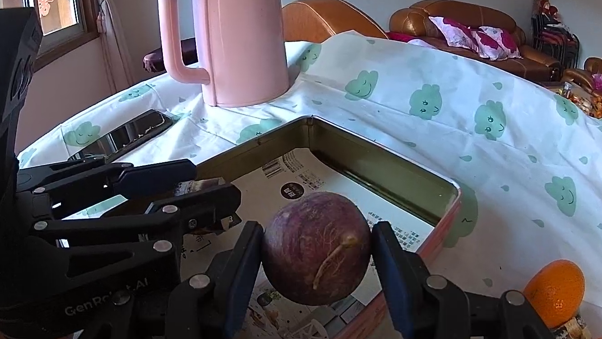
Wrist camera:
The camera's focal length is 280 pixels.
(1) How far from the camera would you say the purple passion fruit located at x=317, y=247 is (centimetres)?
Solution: The depth is 9.5 cm.
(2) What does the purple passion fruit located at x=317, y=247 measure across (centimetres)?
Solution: Best guess: 4.2 cm.
